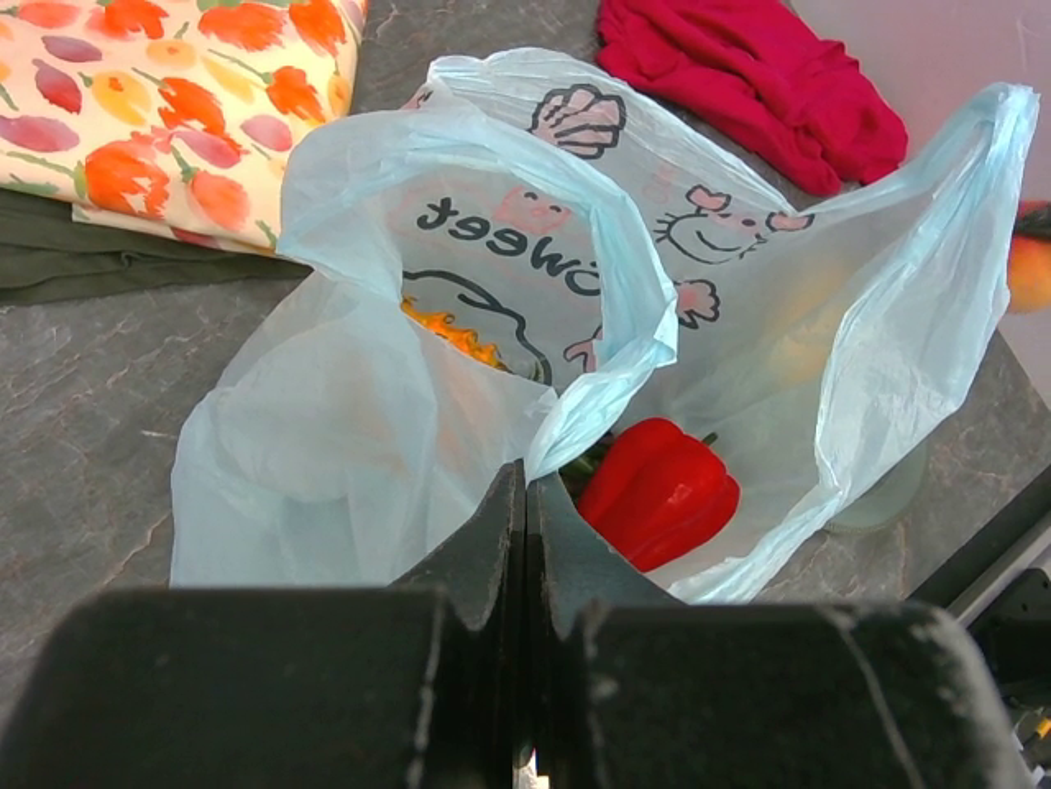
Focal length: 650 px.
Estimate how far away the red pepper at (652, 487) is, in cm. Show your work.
Physical size ≈ 7.7 cm
Edges: (609, 447), (707, 540)
Size in the image = √((707 - 609)² + (540 - 447)²) = 135 px
Depth = focal length × physical size / size in the image = 650 × 7.7 / 135 = 37.1 cm
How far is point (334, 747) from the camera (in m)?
0.029
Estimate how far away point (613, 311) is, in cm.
15.7
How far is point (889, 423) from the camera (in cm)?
27.1
